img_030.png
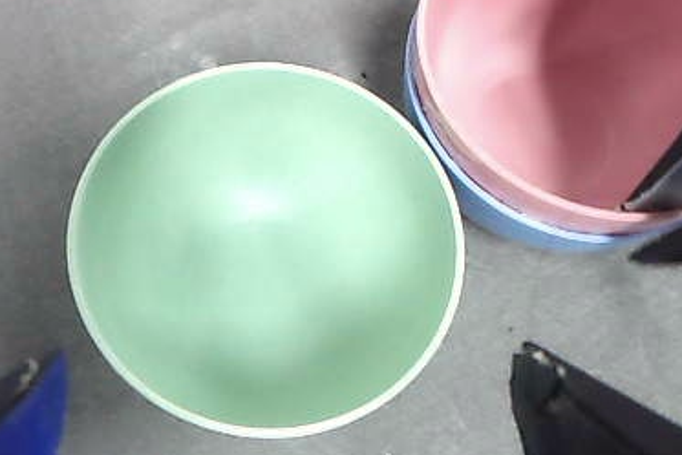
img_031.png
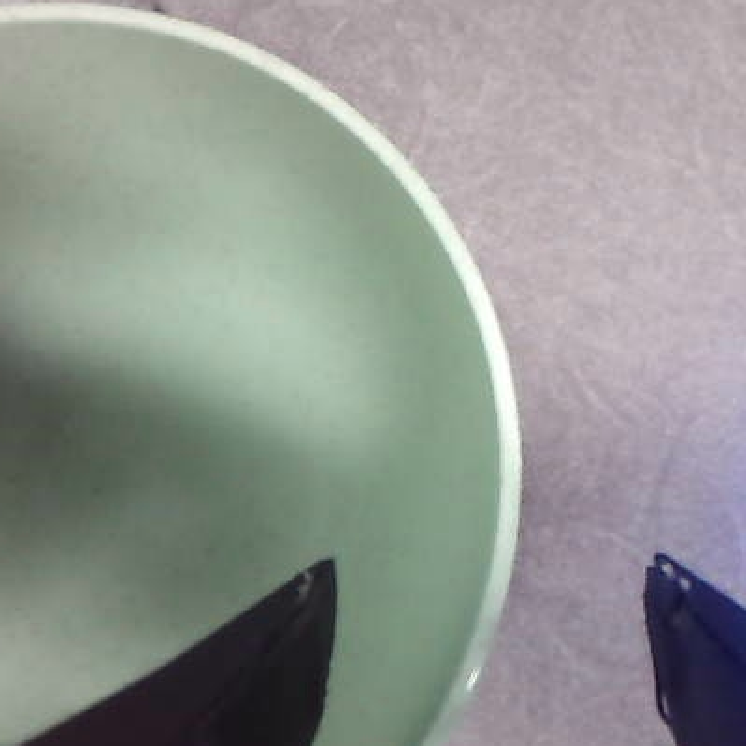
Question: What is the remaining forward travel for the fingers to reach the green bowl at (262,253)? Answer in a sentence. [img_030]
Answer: Ignoring sideways offset, the green bowl at (262,253) is ahead of the fingertips along the gripper's axis by 24.7 cm.

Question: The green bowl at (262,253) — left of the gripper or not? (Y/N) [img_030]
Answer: Y

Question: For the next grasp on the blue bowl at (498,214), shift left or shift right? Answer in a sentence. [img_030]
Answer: Horizontally, the blue bowl at (498,214) is offset from the gripper to the right.

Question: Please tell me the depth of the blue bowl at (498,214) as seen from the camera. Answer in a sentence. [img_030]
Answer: Looking through the camera, the blue bowl at (498,214) is about 34.3 cm away.

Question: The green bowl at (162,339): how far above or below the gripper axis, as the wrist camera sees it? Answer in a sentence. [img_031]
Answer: In the eye-in-hand camera, the up/down gap between the gripper's aim and the green bowl at (162,339) is 1.3 cm up.

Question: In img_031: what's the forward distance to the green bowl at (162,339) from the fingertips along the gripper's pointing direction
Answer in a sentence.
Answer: The axial distance from the jaws to the green bowl at (162,339) is 9.9 cm.

